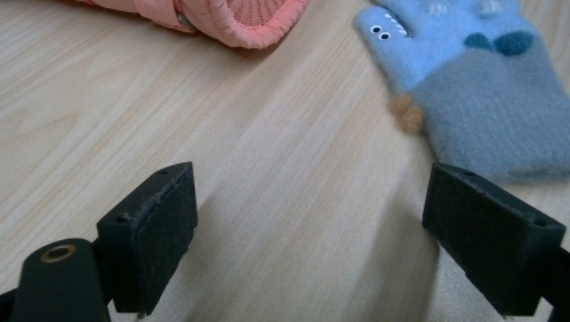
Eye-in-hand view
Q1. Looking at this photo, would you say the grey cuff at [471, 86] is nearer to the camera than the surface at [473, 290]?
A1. No

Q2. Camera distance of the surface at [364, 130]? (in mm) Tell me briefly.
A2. The camera is separated from the surface at [364, 130] by 121 millimeters.

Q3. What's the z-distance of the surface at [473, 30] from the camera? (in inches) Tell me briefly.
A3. The camera is separated from the surface at [473, 30] by 5.3 inches.

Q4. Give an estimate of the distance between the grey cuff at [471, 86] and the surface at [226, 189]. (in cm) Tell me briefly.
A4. The distance separating the grey cuff at [471, 86] and the surface at [226, 189] is roughly 10.3 centimeters.

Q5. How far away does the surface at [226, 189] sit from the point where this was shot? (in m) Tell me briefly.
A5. The camera sees the surface at [226, 189] at a depth of 0.109 meters.

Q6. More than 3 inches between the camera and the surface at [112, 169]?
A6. Yes

